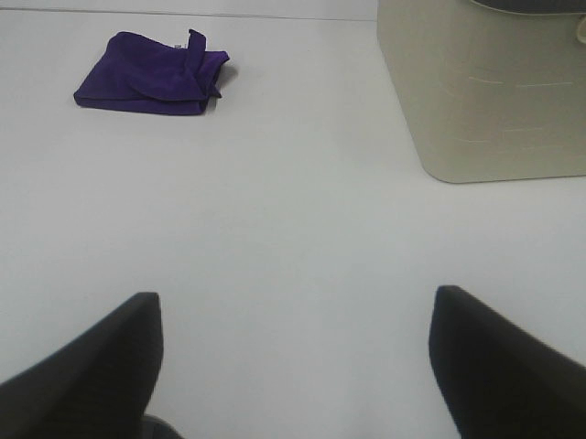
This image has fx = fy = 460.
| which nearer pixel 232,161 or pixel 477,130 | Pixel 477,130. |
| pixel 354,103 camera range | 550 mm. |
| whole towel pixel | 151,75 |
